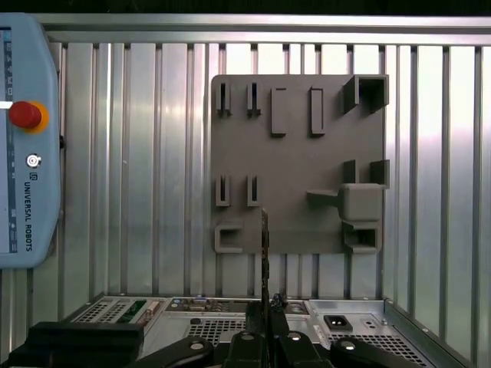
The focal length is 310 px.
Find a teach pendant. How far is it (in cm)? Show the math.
Position in the image: (23, 146)
Endpoints: (30, 16), (30, 267)
Size in the image = 267 - 16 = 251 px
True size: about 28.9 cm
Distance = focal length * true size / size in the image = 310 * 28.9 / 251 = 35.7 cm
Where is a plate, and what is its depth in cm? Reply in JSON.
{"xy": [295, 161], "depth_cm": 36.7}
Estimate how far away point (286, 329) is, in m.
0.123
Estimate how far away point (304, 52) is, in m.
0.375
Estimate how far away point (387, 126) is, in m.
0.372
